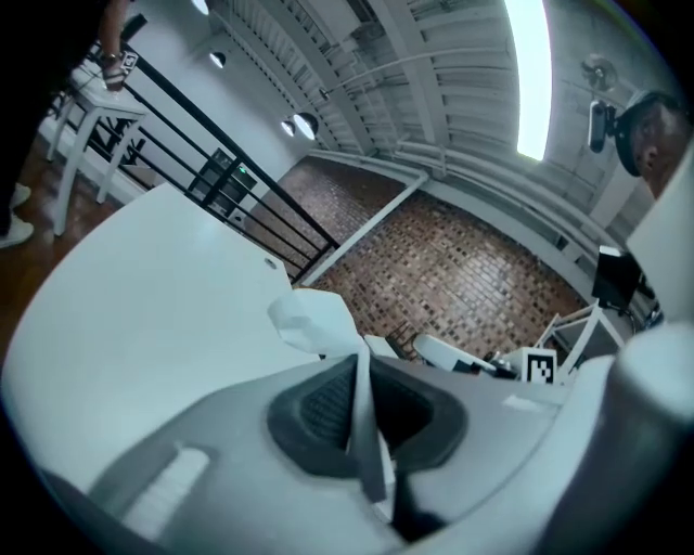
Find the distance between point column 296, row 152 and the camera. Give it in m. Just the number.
4.186
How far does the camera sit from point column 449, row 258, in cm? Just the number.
146.0
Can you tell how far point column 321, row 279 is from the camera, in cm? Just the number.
211.5
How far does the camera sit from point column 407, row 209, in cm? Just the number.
192.5
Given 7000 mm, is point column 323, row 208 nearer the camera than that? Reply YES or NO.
YES
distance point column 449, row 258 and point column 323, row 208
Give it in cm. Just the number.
224.0
